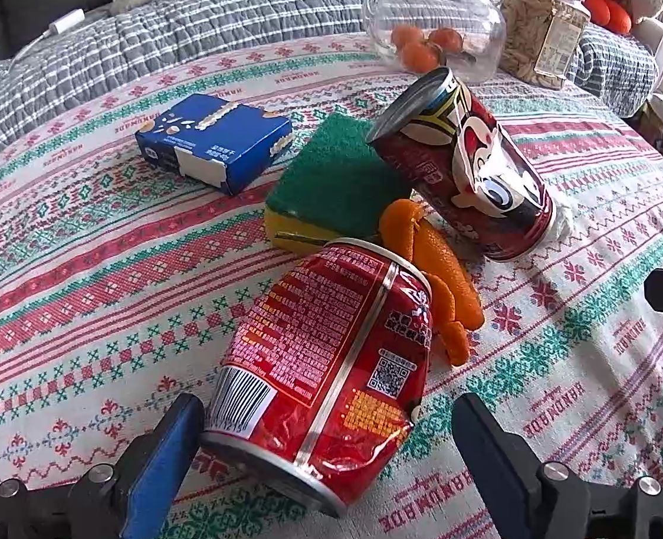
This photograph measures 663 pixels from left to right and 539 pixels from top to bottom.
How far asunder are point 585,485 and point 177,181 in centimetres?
24.1

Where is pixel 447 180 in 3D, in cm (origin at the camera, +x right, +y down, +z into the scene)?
(4.7, -3.6, 13.8)

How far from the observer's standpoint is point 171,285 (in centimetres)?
16.4

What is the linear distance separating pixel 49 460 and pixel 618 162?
0.48 m

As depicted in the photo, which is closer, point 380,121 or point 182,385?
point 182,385

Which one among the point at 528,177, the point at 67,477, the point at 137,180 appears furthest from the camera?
the point at 137,180

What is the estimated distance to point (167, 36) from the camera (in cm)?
30.6

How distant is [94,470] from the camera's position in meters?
0.06

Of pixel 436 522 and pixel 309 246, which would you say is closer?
pixel 436 522

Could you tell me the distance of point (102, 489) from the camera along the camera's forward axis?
5.7cm

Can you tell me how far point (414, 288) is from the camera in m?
0.12

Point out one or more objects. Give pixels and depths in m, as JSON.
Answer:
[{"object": "dented red can", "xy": [330, 364], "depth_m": 0.108}, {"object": "blue carton", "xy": [215, 143], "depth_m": 0.194}, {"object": "green-yellow sponge", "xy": [336, 187], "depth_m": 0.164}]

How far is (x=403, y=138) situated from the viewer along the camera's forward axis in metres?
0.13

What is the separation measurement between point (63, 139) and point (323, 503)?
33.5 centimetres

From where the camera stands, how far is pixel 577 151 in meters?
0.26

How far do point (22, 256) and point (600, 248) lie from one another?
374 millimetres

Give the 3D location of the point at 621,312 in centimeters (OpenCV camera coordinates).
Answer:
(16.5, 2.0, 15.6)

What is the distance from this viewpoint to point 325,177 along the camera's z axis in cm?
16.7
